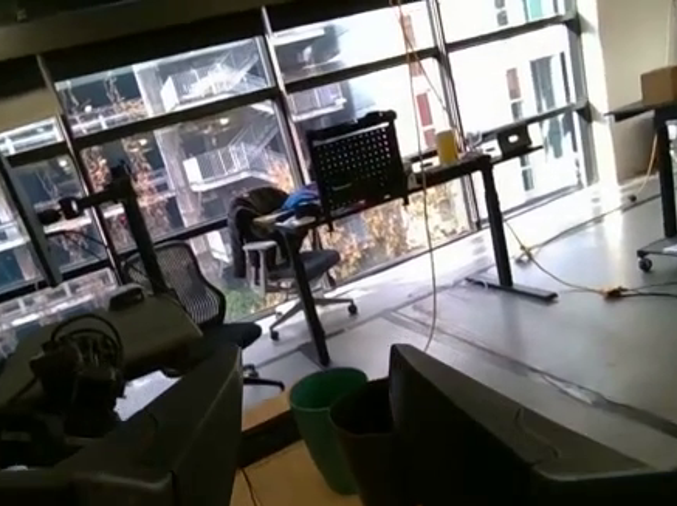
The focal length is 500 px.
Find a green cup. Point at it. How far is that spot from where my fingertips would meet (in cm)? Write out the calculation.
Where the fingertips would meet: pixel (323, 364), depth ≈ 10.9 cm
Green cup: pixel (318, 392), depth ≈ 51.3 cm
Ahead = object depth - fingertip depth = 51.3 - 10.9 = 40.4 cm
Right of the fingertips ≈ 3.4 cm
Down from the fingertips ≈ 9.7 cm
Distance = √(ahead² + right² + down²) = √(40.4² + 3.4² + 9.7²) = 41.7 cm
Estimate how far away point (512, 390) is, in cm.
239.1
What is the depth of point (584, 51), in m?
5.16
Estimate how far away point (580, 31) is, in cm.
513.2
